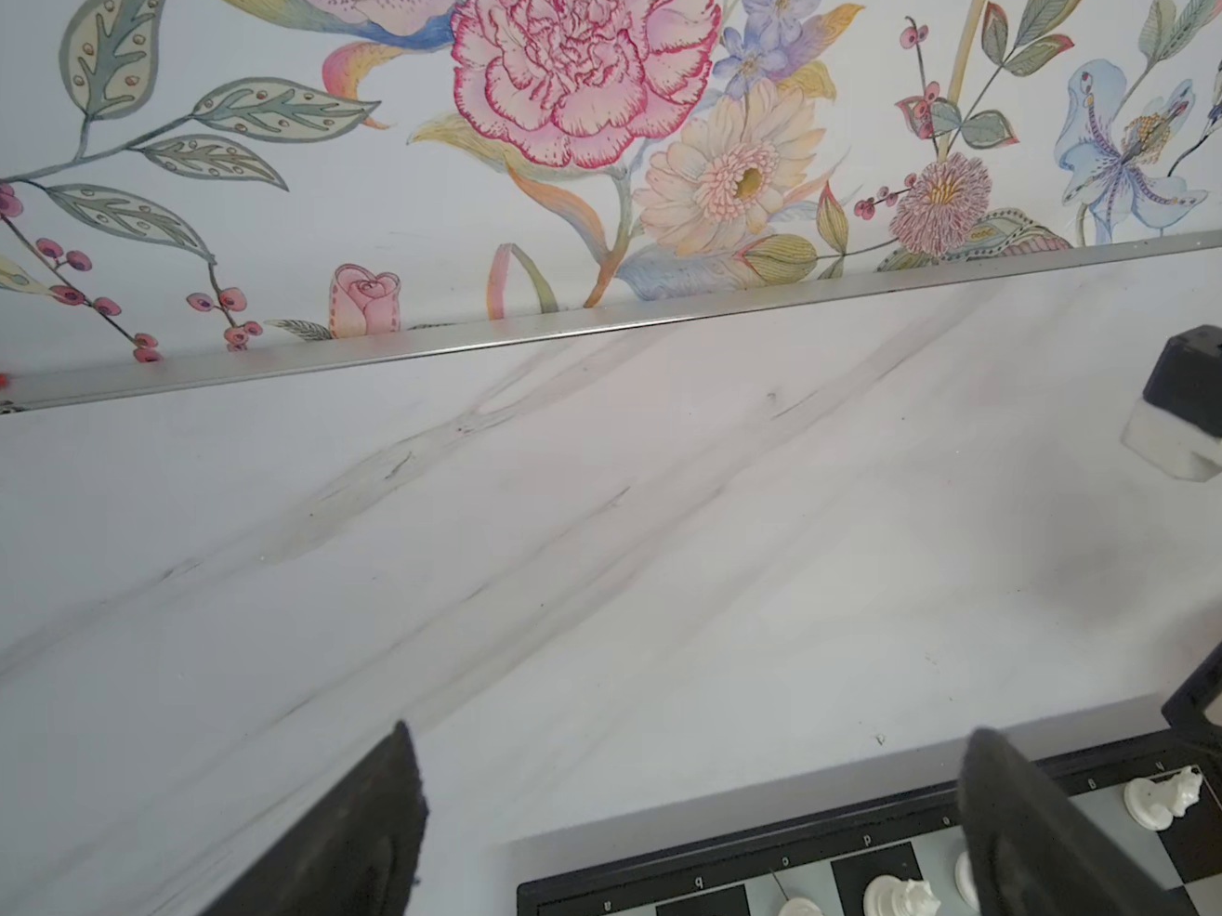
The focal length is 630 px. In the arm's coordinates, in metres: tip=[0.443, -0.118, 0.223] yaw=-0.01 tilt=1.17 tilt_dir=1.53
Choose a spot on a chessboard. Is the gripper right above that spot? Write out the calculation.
Chessboard: pixel (618, 909)
Spot straight below the gripper: (652, 900)
Offset right in the picture ≈ -0.013 m
Offset up in the picture ≈ -0.002 m
Picture right, in the arm's axes = (cos(yaw), sin(yaw)) = (cos(-0.01), sin(-0.01)) = (1.000, -0.010)
Picture up, in the arm's axes = (-sin(yaw), cos(yaw)) = (0.010, 1.000)
Move = offset right × picture right + offset up × picture up = -0.013 × (1.000, -0.010) + (-0.002) × (0.010, 1.000) = (-0.013, -0.002) m
Goal = tip + move = (0.443, -0.118) + (-0.013, -0.002) = (0.430, -0.120) m
Distance to move = √((-0.013)² + (-0.002)²) = 0.013 m
Lined up (within 0.02 m)? 0.013 < 0.02, so yes
